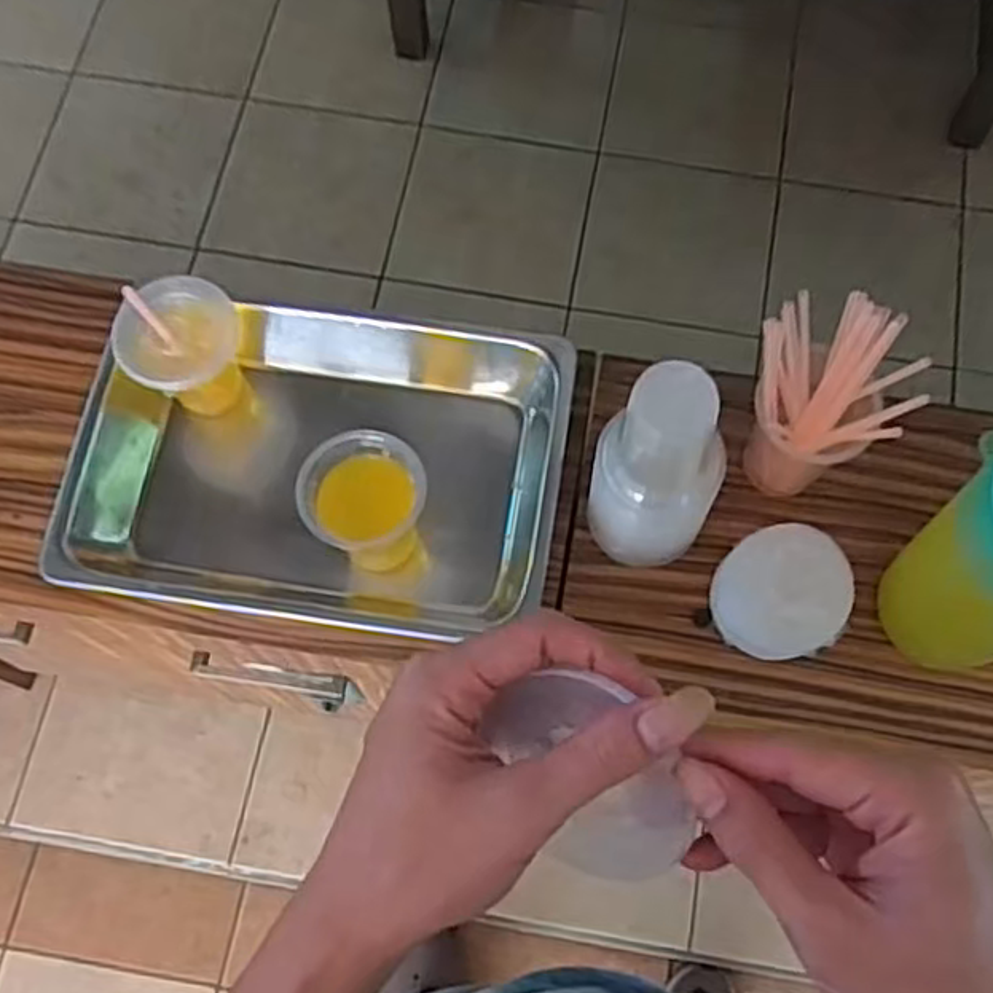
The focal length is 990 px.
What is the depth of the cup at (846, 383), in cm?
73.1
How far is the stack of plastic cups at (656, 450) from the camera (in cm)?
69.5
